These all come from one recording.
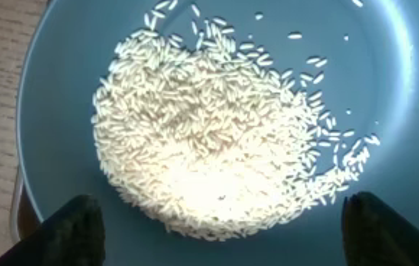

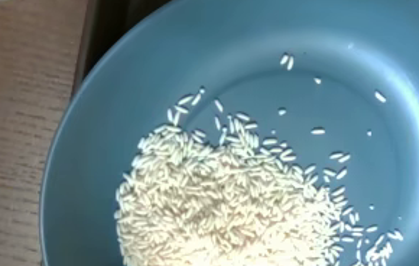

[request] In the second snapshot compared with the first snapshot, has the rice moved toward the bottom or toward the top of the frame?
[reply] toward the bottom
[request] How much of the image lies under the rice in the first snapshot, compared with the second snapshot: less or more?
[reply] more
